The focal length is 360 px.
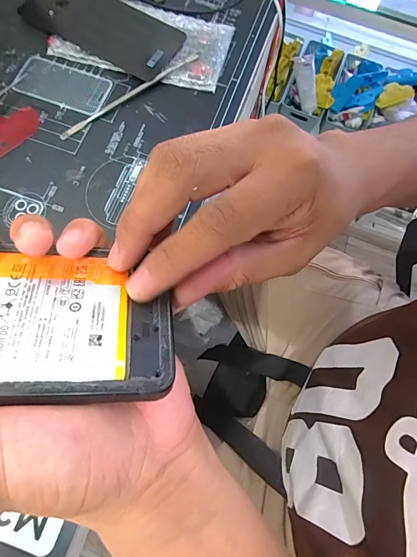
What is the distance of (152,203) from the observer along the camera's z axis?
0.153 m

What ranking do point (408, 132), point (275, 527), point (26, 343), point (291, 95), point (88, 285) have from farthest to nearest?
1. point (291, 95)
2. point (275, 527)
3. point (408, 132)
4. point (88, 285)
5. point (26, 343)

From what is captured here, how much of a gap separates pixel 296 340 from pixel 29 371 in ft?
1.294

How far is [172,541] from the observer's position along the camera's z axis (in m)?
0.152

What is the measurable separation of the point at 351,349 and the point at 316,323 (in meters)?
0.145

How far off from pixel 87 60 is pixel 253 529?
0.398m

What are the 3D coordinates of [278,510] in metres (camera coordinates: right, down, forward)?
(0.073, 0.242, 0.396)

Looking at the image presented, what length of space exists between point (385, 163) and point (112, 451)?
8.77 inches

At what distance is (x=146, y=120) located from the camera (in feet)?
1.109

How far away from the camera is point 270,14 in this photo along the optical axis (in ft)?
1.262

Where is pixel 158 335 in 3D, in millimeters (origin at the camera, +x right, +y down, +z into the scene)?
(-21, 24, 156)

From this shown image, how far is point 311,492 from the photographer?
11.36 inches

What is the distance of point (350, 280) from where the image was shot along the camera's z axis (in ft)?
1.595

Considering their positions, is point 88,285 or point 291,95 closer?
point 88,285

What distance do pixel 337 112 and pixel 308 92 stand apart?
0.085 m

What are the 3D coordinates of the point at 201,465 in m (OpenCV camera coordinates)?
(-0.003, 0.083, 0.167)

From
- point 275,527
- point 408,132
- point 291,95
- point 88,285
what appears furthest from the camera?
point 291,95

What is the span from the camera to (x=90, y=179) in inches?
12.48

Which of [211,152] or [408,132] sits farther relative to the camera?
[408,132]

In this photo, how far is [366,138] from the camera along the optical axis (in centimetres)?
24.1

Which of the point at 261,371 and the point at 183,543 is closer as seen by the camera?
the point at 183,543

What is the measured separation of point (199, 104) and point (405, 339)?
0.274 m

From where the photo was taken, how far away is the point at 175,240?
0.155 meters
